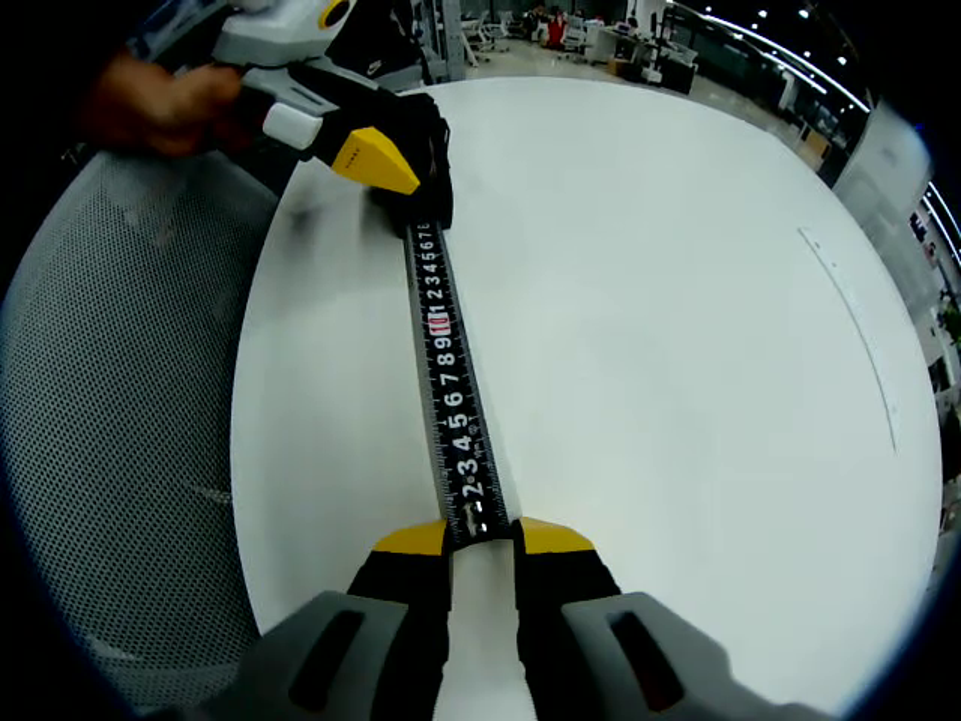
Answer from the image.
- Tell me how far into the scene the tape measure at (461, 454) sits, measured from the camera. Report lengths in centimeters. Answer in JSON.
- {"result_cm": 12.6}
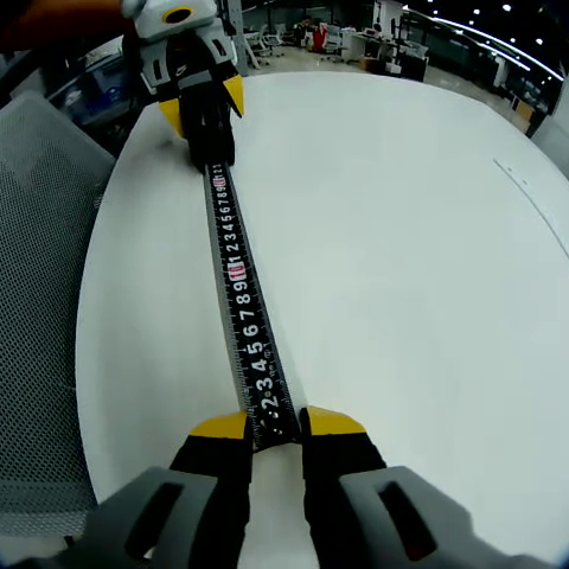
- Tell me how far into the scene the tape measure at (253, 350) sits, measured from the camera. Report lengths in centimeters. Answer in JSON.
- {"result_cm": 13.2}
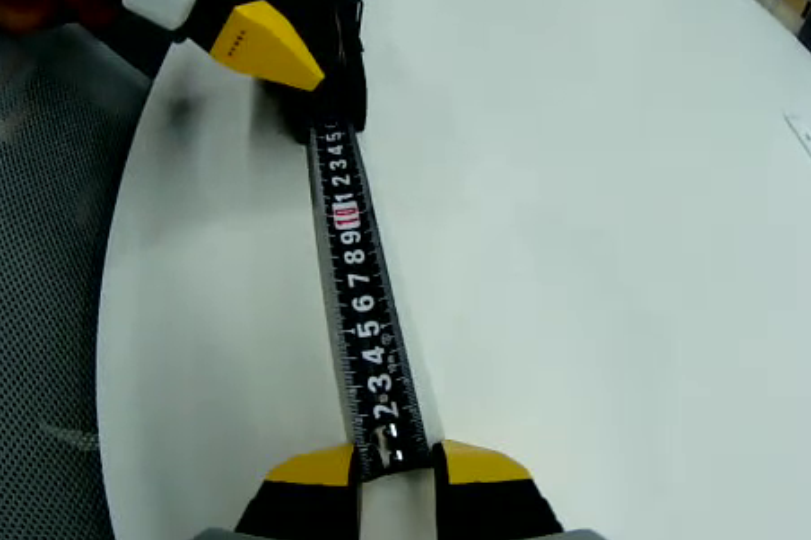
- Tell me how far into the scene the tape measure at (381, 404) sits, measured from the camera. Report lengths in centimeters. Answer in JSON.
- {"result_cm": 12.0}
